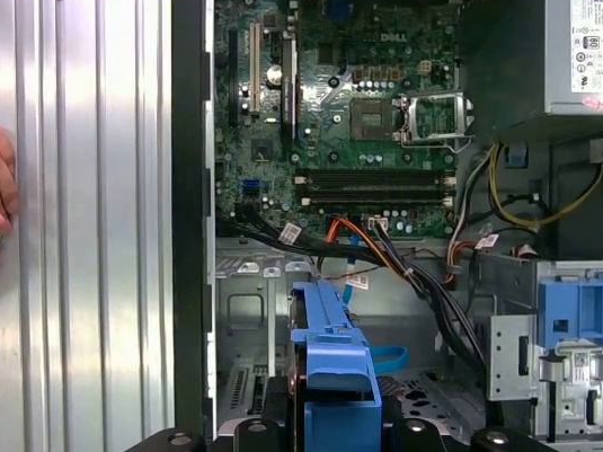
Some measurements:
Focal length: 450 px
**Seen from the camera, which is farther off, pixel (347, 41) or pixel (200, 94)?**
pixel (347, 41)

**Seen from the camera, which is farther off, pixel (71, 406) or pixel (538, 105)?**
pixel (71, 406)

**What's the z-distance of pixel (357, 312) from the camera (millimetres)? Digits only.**
477

**Depth to pixel (68, 195), please. (Unit: millimetres) Digits only.**
456

